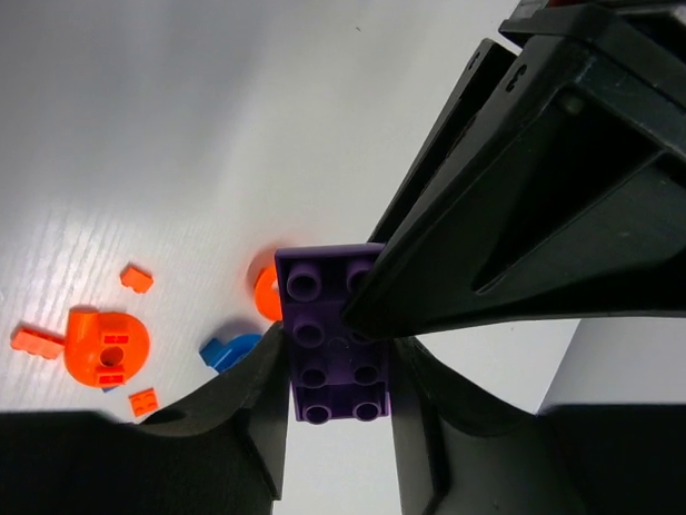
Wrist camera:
Q: Distance of the point at [638, 229] relative to the purple lego near [335, 349]? Answer in mm.
A: 82 millimeters.
Q: Distance of the point at [264, 255] relative to the point at [300, 356]? Answer in mm.
A: 185 millimeters.
Q: Distance of the point at [278, 45] relative to the point at [386, 306]? Answer in mm.
A: 221 millimeters.
Q: Distance of the point at [630, 174] relative to the point at [448, 80]? Answer in mm.
A: 303 millimeters.
